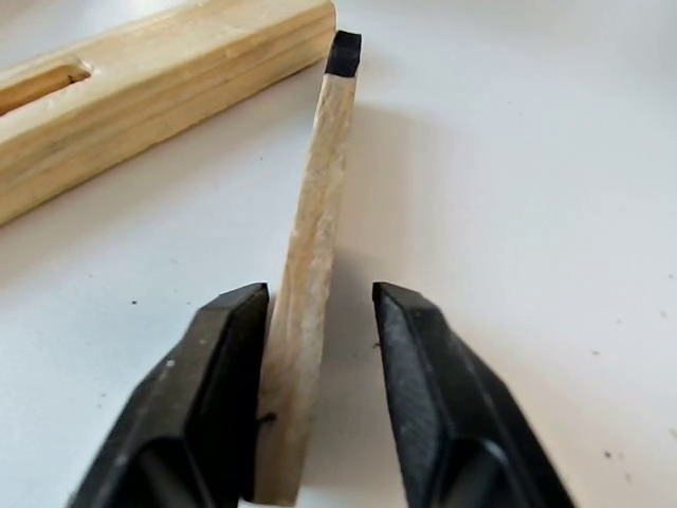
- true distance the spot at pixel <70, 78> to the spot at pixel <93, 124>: 1.0 in
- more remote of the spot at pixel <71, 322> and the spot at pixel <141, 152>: the spot at pixel <141, 152>
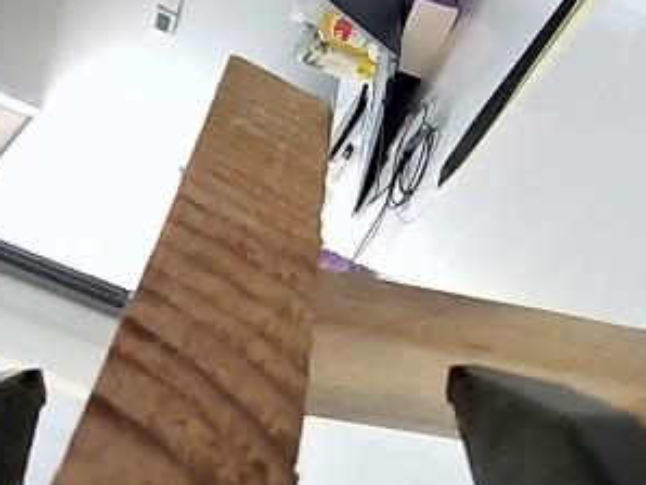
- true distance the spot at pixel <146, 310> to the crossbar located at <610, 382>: 3.8 in
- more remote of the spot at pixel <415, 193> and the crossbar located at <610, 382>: the spot at pixel <415, 193>
